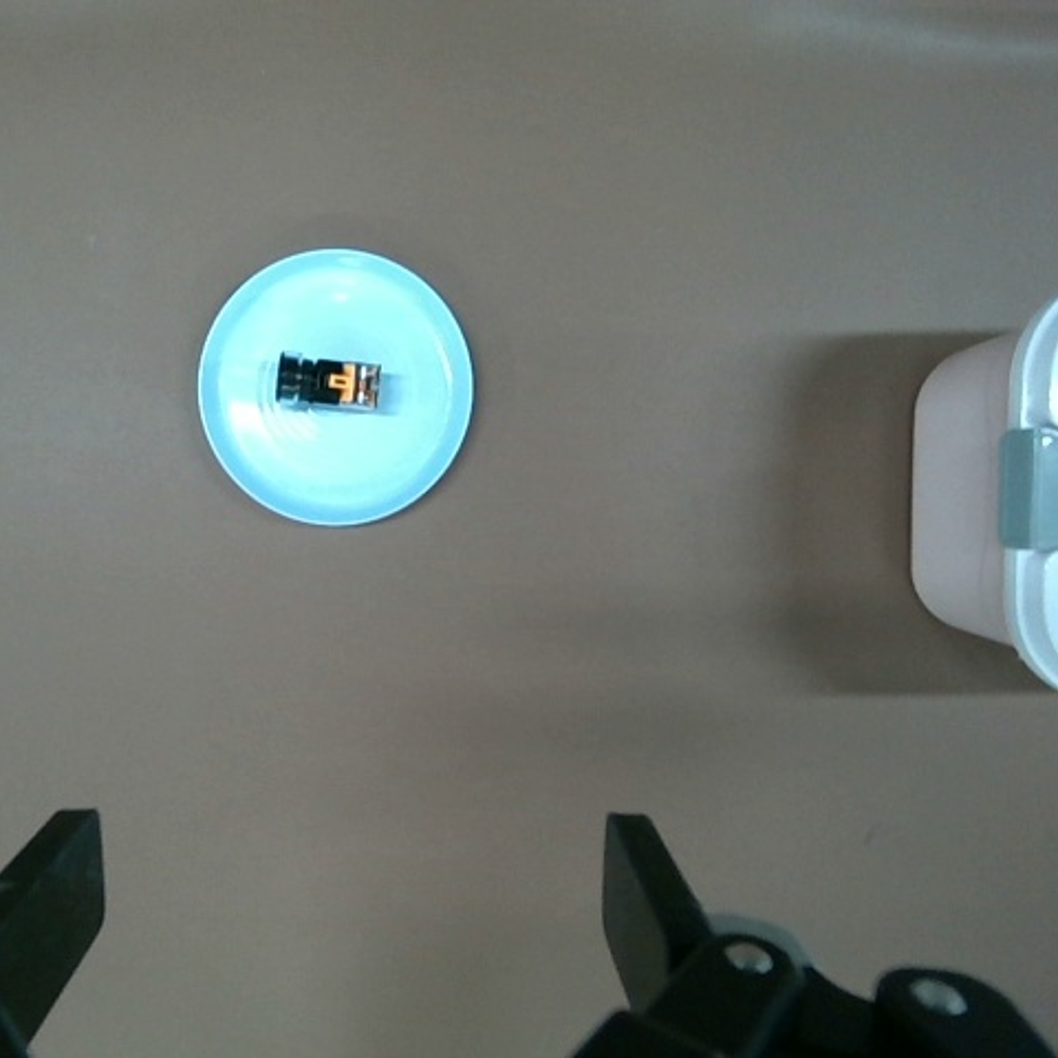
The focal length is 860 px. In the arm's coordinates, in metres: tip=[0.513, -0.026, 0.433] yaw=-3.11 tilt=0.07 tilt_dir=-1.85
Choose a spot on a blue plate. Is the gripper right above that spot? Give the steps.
Blue plate: at (318, 463)
Spot straight below the gripper: (379, 616)
Error right in the picture ≈ -0.040 m
Error up in the picture ≈ 0.107 m
Picture right, in the arm's axes = (cos(yaw), sin(yaw)) = (cos(-3.11), sin(-3.11)) = (-1.000, -0.032)
Picture up, in the arm's axes = (-sin(yaw), cos(yaw)) = (0.032, -1.000)
Move = error right × picture right + error up × picture up = -0.040 × (-1.000, -0.032) + 0.107 × (0.032, -1.000) = (0.043, -0.106) m
New position = tip + move = (0.513, -0.026) + (0.043, -0.106) = (0.556, -0.132) m
Length of the move = √(0.043² + (-0.106)²) = 0.114 m
Lined up (within 0.02 m)? 0.114 ≥ 0.02, so no
